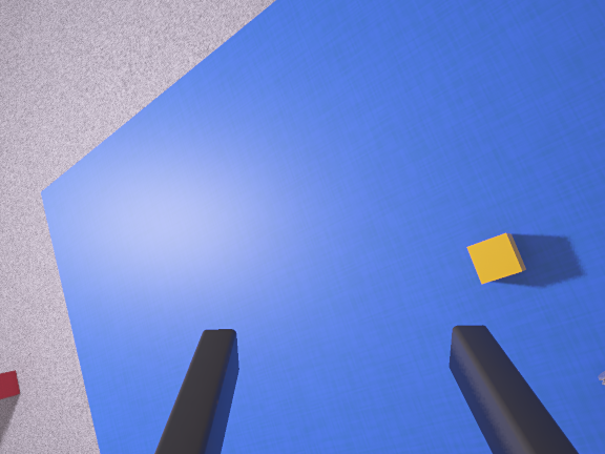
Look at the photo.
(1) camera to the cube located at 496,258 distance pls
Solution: About 33.3 centimeters
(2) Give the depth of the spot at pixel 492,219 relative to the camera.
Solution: About 36.2 centimeters
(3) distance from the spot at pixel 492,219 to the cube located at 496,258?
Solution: About 4.1 centimeters
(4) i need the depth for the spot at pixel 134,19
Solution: About 176.9 centimeters
